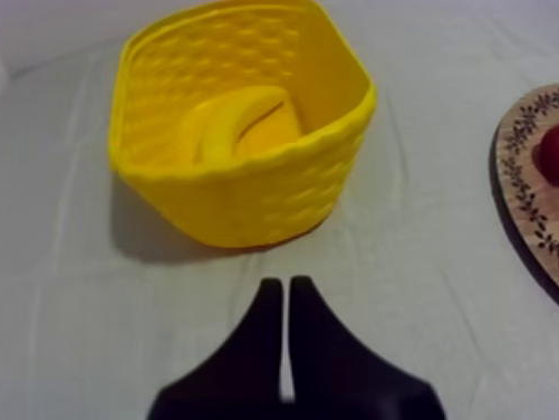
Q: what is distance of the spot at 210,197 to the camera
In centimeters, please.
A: 28.3 centimeters
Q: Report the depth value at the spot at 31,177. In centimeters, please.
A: 47.1 centimeters
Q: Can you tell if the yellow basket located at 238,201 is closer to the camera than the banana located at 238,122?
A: Yes
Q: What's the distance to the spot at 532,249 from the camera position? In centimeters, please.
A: 31.0 centimeters
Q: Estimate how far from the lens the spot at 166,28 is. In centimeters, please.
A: 39.2 centimeters
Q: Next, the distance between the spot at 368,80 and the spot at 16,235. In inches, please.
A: 15.6 inches
